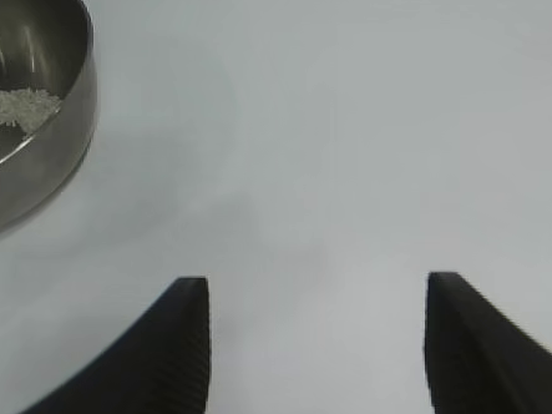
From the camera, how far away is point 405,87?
0.439 metres

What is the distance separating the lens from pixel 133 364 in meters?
0.089

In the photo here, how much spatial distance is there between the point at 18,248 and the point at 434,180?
0.247 meters

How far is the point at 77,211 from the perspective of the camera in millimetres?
390

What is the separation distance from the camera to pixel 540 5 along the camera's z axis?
48.6cm

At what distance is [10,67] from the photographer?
44.5cm

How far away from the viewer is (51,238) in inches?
14.91

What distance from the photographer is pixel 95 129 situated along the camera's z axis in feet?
1.410

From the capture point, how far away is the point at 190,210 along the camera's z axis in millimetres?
385

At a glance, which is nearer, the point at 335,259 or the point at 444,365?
the point at 444,365

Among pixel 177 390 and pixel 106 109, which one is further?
pixel 106 109

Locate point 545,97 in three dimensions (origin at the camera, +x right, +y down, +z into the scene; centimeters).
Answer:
(18.3, -7.4, 42.5)

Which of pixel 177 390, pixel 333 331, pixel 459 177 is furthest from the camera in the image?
pixel 459 177

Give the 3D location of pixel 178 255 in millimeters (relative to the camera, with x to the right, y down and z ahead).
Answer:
(-55, 27, 366)

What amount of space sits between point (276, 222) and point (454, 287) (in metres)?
0.268

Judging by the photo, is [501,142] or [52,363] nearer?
[52,363]

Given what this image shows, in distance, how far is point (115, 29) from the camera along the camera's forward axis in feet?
1.634

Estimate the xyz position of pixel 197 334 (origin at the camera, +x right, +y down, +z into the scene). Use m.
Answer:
(-0.013, 0.022, 0.111)

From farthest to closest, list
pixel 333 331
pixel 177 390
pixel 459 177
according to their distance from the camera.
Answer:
1. pixel 459 177
2. pixel 333 331
3. pixel 177 390

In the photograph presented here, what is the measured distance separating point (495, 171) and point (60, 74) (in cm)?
28.9

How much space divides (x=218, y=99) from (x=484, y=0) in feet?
0.756

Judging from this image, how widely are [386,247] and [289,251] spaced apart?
0.180 ft

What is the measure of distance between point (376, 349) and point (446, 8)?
0.969 ft
